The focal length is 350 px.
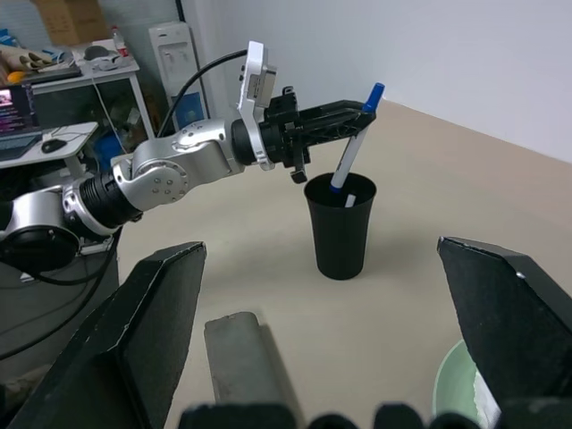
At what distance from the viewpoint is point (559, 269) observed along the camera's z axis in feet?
1.331

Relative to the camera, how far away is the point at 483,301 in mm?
81

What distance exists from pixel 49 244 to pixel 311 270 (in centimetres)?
28.6

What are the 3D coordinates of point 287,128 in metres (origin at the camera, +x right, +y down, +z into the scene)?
(0.005, -0.080, 0.321)

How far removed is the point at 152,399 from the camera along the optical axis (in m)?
0.069

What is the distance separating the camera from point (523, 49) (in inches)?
24.13

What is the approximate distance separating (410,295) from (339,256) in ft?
0.301

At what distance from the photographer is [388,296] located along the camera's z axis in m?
0.400

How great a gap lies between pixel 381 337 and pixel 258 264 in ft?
0.594

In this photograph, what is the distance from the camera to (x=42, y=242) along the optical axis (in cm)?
32.6

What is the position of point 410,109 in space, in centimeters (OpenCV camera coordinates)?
(32.1, -26.6, 87.2)

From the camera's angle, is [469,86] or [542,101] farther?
[469,86]

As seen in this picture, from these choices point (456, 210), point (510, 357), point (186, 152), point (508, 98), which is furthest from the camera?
point (508, 98)

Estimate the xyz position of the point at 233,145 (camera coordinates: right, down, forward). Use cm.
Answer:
(-4.6, -6.8, 33.7)

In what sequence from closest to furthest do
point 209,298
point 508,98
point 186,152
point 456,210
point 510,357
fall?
1. point 510,357
2. point 186,152
3. point 209,298
4. point 456,210
5. point 508,98

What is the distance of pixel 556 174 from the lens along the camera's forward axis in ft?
1.894

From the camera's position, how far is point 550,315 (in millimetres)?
63

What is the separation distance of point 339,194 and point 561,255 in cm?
28.0

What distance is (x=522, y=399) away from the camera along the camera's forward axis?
0.225 ft

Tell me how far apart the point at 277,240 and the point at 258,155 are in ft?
0.648

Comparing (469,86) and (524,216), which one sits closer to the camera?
(524,216)

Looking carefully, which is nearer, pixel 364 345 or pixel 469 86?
pixel 364 345

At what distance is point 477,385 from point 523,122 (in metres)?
0.562
